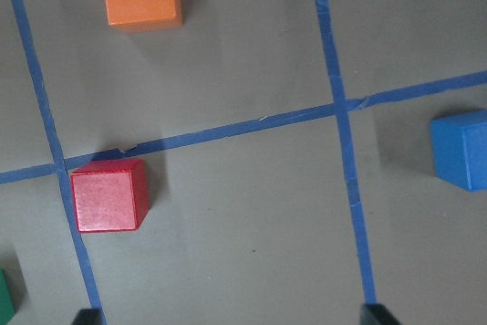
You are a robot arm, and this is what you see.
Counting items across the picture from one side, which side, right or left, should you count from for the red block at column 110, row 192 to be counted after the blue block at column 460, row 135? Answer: right
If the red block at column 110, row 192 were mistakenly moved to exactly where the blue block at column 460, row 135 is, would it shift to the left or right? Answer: right
